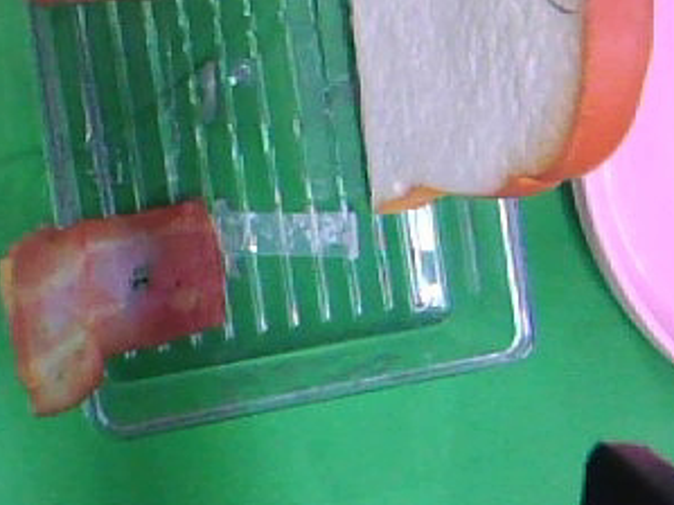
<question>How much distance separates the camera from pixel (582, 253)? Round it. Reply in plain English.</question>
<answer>Depth: 0.40 m.</answer>
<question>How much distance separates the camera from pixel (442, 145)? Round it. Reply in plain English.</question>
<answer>Depth: 0.31 m.</answer>
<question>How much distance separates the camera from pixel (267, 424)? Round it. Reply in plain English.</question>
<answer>Depth: 0.37 m.</answer>
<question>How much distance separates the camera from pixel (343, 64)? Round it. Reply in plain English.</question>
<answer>Depth: 0.37 m.</answer>
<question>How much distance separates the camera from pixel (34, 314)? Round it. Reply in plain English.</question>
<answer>Depth: 0.26 m.</answer>
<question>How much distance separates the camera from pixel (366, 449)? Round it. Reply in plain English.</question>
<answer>Depth: 0.38 m.</answer>
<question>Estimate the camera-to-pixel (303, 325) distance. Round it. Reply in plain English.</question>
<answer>0.37 m from the camera.</answer>
